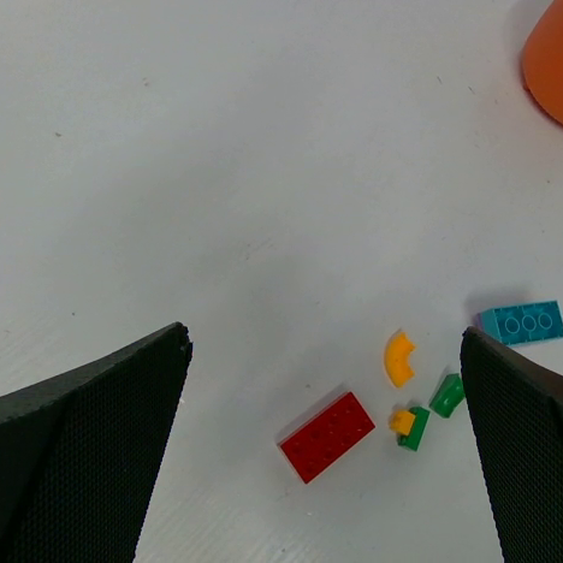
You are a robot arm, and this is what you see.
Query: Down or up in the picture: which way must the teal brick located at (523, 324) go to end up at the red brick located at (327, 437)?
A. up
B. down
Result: B
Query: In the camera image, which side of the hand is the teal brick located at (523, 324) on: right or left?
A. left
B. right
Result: B
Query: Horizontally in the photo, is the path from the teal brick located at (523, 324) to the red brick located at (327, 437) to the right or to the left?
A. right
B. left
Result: B
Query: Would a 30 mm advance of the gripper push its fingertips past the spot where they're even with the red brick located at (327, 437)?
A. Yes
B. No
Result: B
